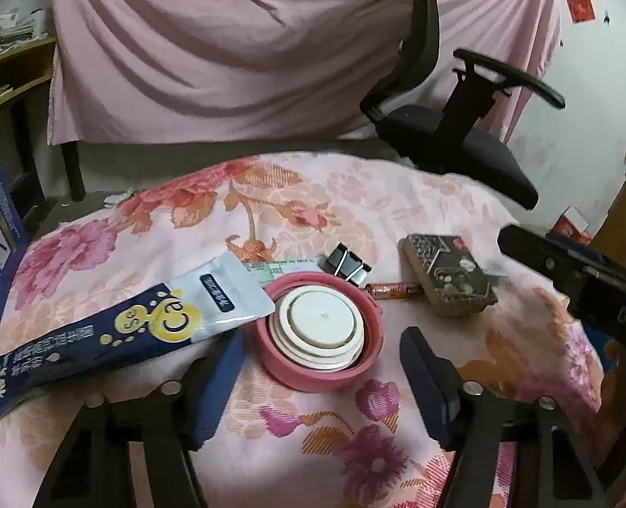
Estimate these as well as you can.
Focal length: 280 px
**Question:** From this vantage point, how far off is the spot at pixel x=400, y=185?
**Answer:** 23.7 centimetres

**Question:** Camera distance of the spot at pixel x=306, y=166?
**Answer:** 22.7 centimetres

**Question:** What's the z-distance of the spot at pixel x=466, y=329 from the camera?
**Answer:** 15.2 centimetres

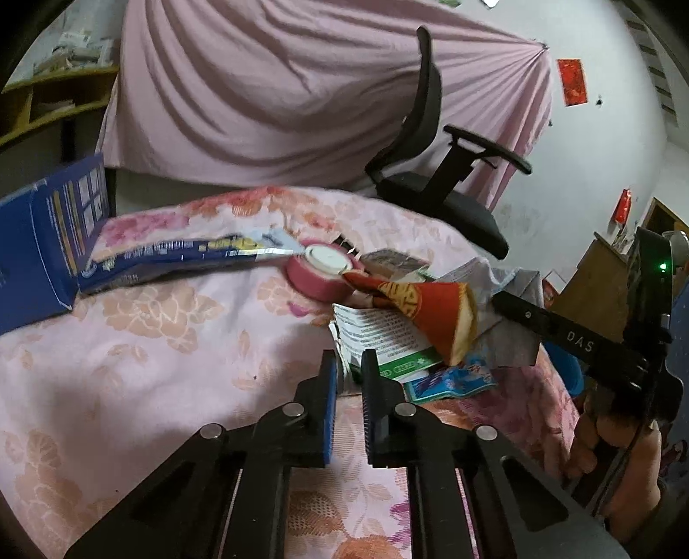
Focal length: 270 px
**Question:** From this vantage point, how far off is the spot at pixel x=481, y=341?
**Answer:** 17.8 centimetres

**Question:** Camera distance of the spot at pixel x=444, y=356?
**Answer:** 14.4 centimetres

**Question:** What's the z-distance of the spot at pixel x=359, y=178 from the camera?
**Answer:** 104.4 centimetres

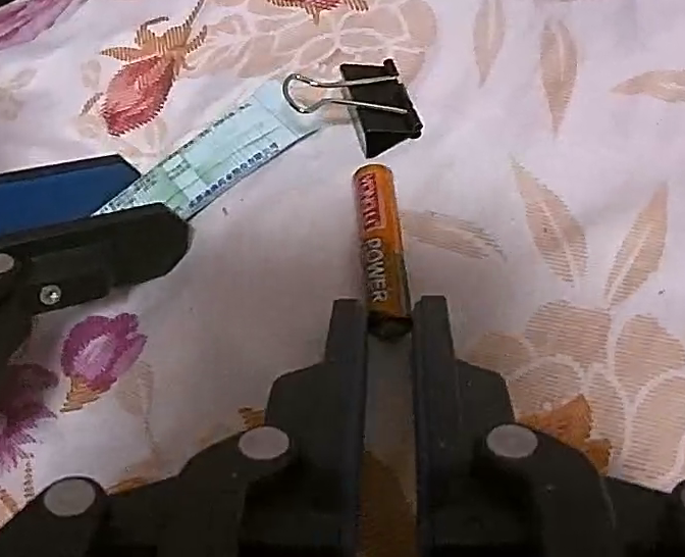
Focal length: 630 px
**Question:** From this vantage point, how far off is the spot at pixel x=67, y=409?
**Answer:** 12.9 centimetres

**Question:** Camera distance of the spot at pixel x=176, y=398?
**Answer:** 12.6 centimetres

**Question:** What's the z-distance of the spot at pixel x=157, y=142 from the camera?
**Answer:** 17.5 centimetres

